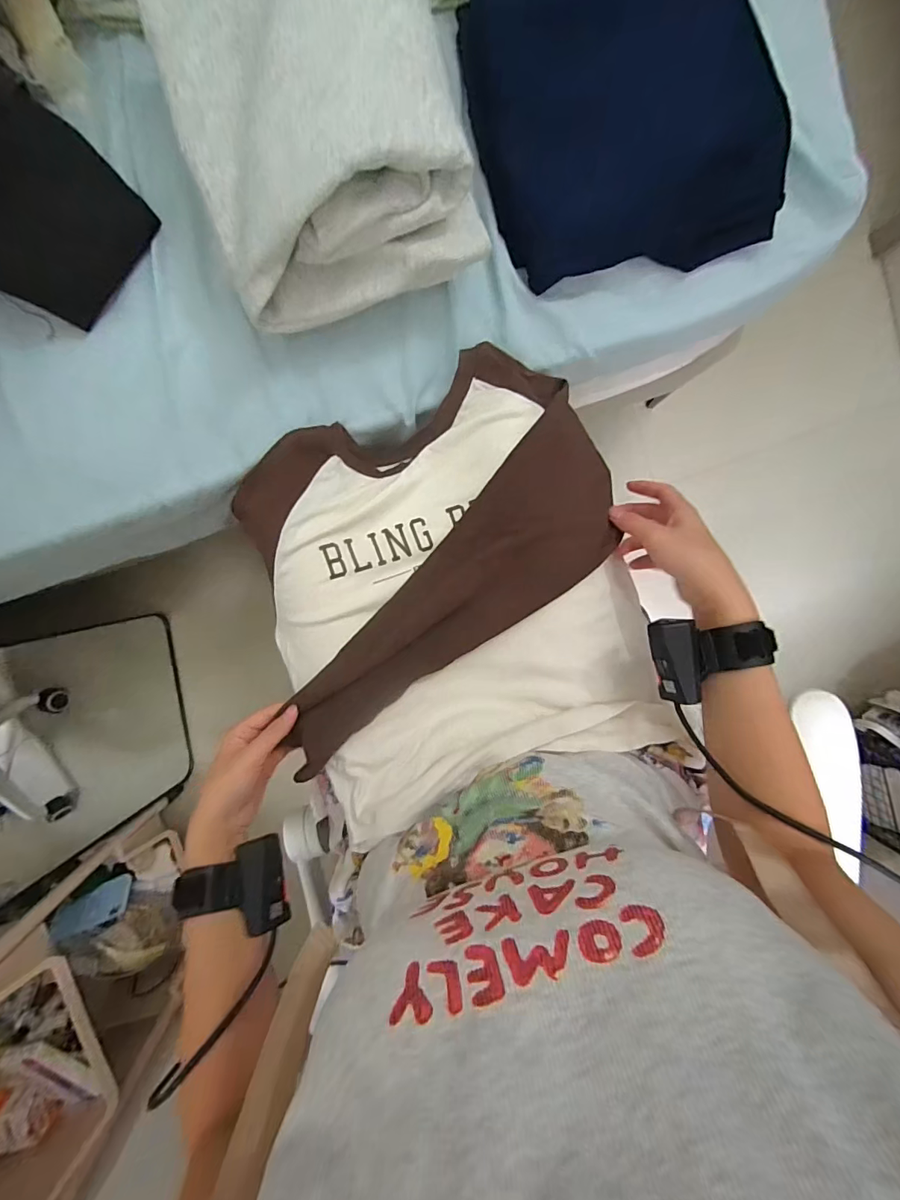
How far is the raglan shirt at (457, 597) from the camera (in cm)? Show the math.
Edges: (476, 345), (620, 751)
Actual size ~ 40.9 cm
Apparent size = sqrt((620 - 476)**2 + (751 - 345)**2) = 431 px
Focal length ~ 460 px
Distance = focal length * actual size / apparent size = 460 * 40.9 / 431 = 43.7 cm
